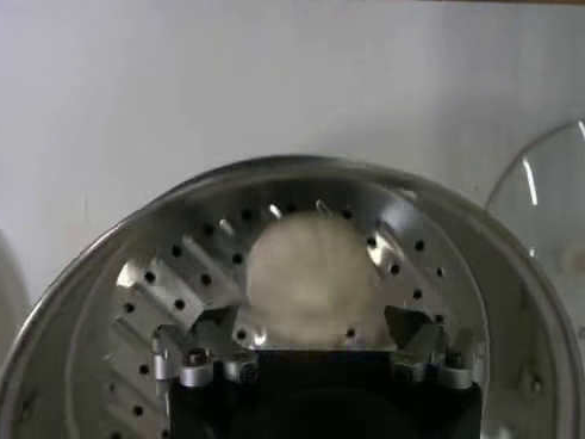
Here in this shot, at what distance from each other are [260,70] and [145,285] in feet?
0.768

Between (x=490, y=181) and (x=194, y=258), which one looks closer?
(x=194, y=258)

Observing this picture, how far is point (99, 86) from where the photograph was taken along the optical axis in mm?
355

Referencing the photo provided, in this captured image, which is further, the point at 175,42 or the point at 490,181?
the point at 490,181

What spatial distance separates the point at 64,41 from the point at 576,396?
46.0 centimetres

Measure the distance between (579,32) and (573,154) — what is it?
12.8 centimetres

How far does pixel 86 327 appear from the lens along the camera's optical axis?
0.221 m

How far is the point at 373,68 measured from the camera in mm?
392

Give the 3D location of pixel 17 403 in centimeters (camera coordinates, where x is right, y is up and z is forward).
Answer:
(-12.5, -8.4, 17.8)

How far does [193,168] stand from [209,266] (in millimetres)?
164

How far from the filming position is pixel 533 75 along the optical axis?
1.371 feet

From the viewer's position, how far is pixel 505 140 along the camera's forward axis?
423 mm

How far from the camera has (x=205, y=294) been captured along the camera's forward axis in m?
0.251

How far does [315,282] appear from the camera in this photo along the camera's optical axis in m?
0.216

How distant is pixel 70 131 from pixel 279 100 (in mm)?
193

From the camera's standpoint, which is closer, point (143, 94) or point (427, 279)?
point (427, 279)

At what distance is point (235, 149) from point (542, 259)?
1.198 ft

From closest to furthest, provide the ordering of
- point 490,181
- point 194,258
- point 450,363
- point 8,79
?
1. point 450,363
2. point 194,258
3. point 8,79
4. point 490,181

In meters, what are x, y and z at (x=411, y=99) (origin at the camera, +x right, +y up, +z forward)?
(0.121, 0.122, 0.402)

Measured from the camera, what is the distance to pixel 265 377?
0.149 meters

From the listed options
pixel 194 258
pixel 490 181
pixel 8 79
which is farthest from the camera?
pixel 490 181

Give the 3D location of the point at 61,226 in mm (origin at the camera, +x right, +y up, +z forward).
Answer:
(-217, -6, 369)

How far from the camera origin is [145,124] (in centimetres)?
36.6
